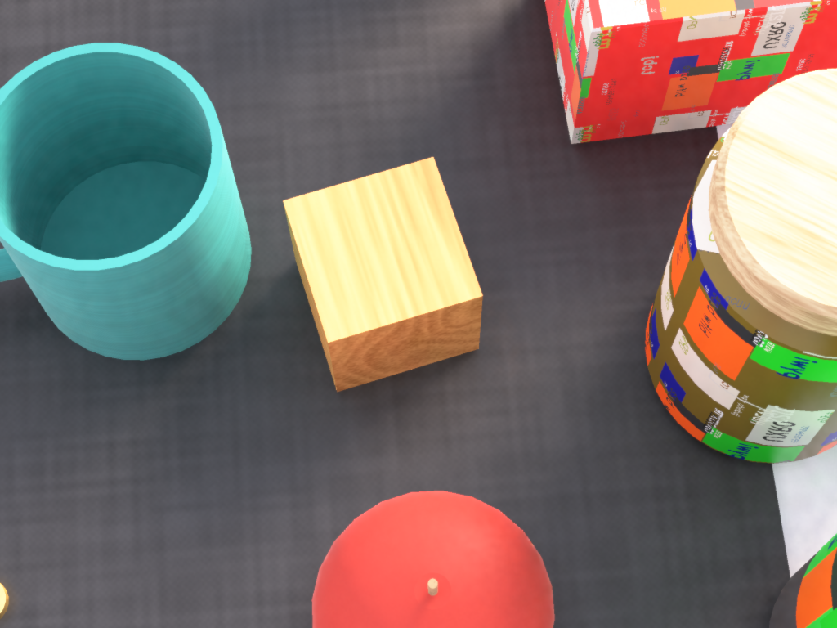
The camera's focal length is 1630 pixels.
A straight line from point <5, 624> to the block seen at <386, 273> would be 15.4cm long.
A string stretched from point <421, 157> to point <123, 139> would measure 9.7cm.
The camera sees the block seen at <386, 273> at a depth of 47.1cm.
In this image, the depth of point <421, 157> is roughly 53.5cm.
